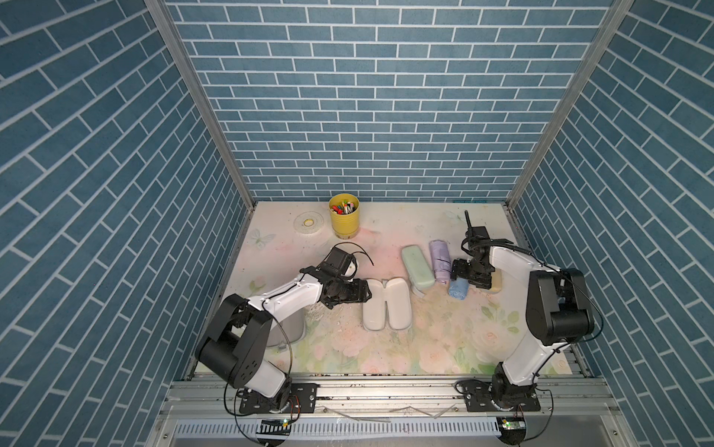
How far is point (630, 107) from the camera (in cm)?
70.5
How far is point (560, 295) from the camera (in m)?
0.540
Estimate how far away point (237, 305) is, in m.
0.467
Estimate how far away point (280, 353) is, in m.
0.822
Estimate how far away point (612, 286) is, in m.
0.754
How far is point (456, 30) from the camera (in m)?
0.756
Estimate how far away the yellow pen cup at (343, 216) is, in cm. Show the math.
Endpoints: (343, 192), (343, 239)
True size ~ 18.3 cm
Size in pixels = 239 - 192 = 47 px
Focal length ~ 270 px
Distance from the camera = focal length * true size / size in pixels = 270 * 18.3 / 47 = 105.1 cm
